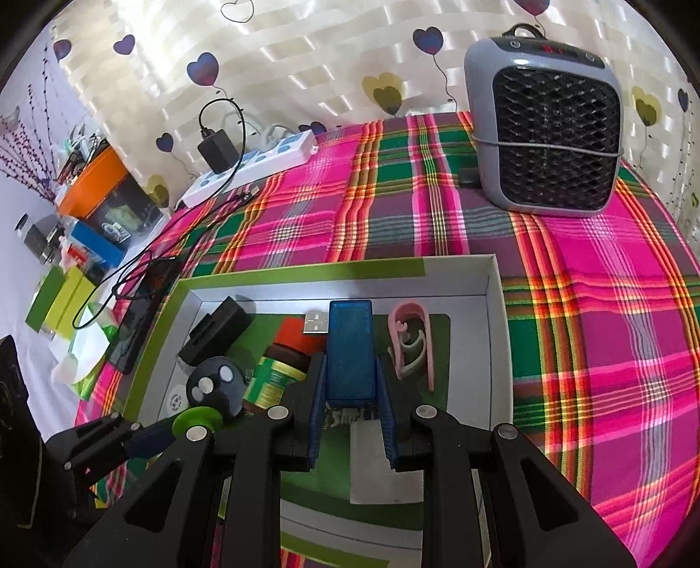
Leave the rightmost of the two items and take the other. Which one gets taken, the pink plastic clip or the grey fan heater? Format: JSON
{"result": "the pink plastic clip"}
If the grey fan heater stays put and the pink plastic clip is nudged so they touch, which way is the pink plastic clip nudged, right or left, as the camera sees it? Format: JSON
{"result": "right"}
